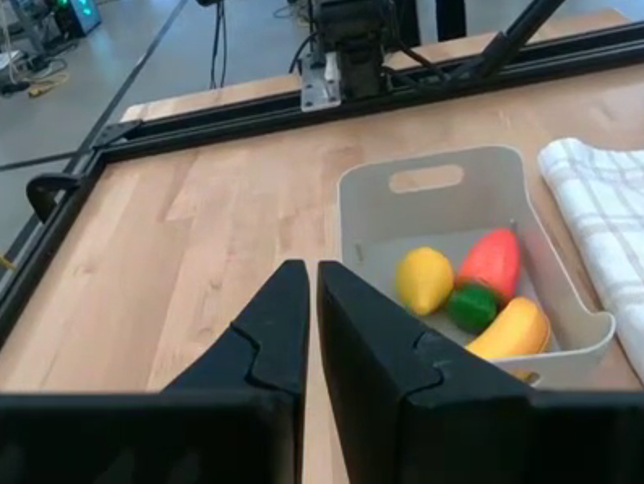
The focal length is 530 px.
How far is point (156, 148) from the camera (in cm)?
70.8
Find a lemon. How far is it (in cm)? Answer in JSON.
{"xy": [427, 270], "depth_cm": 37.6}
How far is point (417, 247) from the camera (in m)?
0.440
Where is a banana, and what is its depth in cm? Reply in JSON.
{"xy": [516, 337], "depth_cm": 32.2}
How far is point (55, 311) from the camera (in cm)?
50.1
